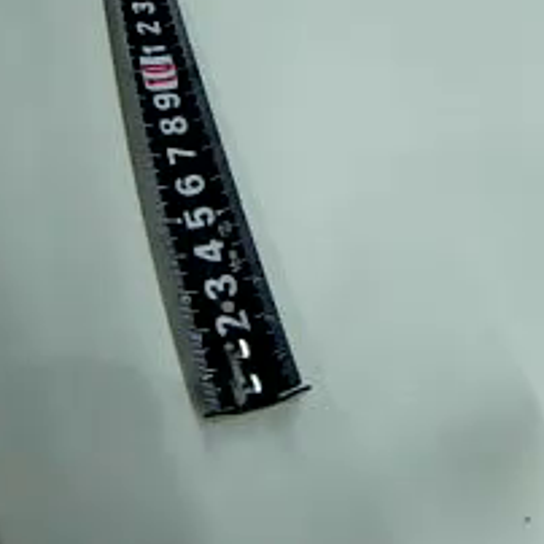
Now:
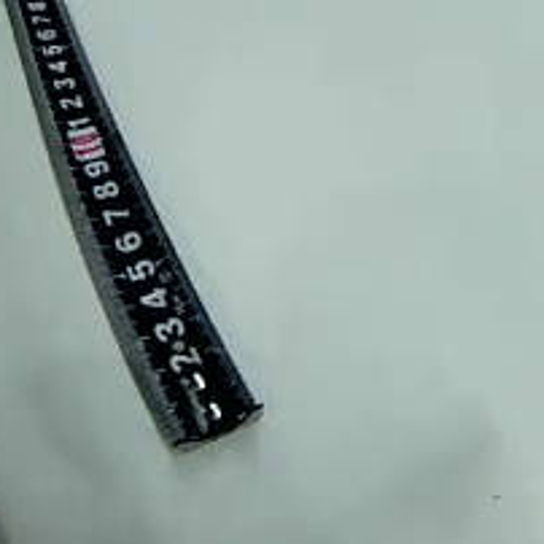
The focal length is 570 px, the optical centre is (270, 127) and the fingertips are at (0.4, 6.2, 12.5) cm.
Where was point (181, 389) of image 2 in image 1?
[223, 354]
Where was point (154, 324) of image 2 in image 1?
[205, 279]
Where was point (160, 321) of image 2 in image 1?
[211, 277]
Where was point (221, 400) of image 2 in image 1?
[264, 372]
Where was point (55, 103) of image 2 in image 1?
[130, 26]
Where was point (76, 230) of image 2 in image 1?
[135, 164]
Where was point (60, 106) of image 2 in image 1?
[136, 30]
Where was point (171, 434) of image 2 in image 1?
[203, 403]
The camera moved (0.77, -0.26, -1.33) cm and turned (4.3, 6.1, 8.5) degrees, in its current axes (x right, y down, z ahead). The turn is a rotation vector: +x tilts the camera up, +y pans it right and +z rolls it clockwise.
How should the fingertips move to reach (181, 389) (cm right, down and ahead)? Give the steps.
Match in image 1: (223, 354)
Lens distortion: too large to triangulate
Depth ≈ 13.6 cm
Right of the camera ≈ -2.3 cm
Down from the camera ≈ 6.8 cm
From the fingertips = (right, down, depth) - fingertips = (-2.3, 6.8, 13.6) - (0.4, 6.2, 12.5) = (-2.7, 0.6, 1.1) cm
Between the fingers? maybe
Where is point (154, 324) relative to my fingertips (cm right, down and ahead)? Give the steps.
Match in image 1: (205, 279)
Lens distortion: too large to triangulate
Depth ≈ 14.6 cm
Right of the camera ≈ -3.1 cm
Down from the camera ≈ 5.3 cm
From the fingertips = (right, down, depth) - fingertips = (-3.1, 5.3, 14.6) - (0.4, 6.2, 12.5) = (-3.5, -0.9, 2.1) cm
Between the fingers? no
